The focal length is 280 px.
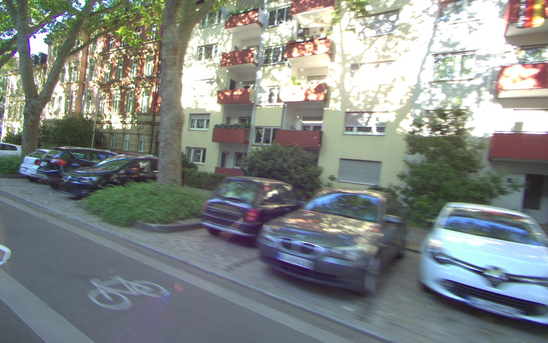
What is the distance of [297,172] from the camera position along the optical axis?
1470 centimetres

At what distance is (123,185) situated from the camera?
9232 mm

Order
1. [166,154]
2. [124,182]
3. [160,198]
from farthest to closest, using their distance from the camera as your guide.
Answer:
1. [124,182]
2. [166,154]
3. [160,198]

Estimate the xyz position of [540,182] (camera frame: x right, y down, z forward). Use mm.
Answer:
(12813, 155, 13610)

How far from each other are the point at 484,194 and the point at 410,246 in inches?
218

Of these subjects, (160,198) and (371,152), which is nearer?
(160,198)

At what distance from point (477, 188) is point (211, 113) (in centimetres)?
1817

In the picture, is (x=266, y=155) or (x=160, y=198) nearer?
(x=160, y=198)

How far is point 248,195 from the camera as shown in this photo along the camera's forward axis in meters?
7.33

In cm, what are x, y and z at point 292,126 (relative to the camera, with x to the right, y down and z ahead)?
(124, -358, 1972)

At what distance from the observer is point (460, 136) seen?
11.5 m

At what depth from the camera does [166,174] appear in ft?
27.5

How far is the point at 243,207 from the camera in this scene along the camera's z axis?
19.1 feet

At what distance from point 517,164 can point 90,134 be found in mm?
32511

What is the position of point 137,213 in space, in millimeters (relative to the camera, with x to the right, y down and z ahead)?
(-3193, 773, 6547)

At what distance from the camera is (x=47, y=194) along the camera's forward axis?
979 cm

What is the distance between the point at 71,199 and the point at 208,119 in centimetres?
1466

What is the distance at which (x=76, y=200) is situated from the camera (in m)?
9.20

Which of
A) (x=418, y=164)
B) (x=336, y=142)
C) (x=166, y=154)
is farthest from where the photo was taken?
(x=336, y=142)

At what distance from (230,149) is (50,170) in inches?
538

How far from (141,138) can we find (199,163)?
812 cm

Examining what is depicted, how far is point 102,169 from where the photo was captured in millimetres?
9577

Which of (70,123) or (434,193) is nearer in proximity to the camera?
(434,193)
